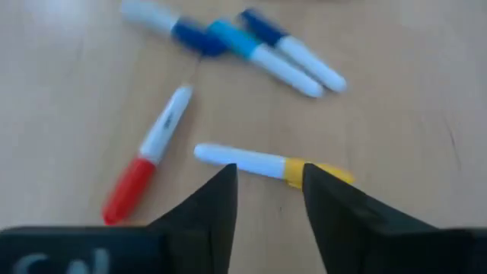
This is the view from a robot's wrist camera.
which way to nudge the arm for the yellow cap @ column 294, row 172, left or right right
how far ahead of the gripper tips is the yellow cap @ column 294, row 172 along its axis approx. 23mm
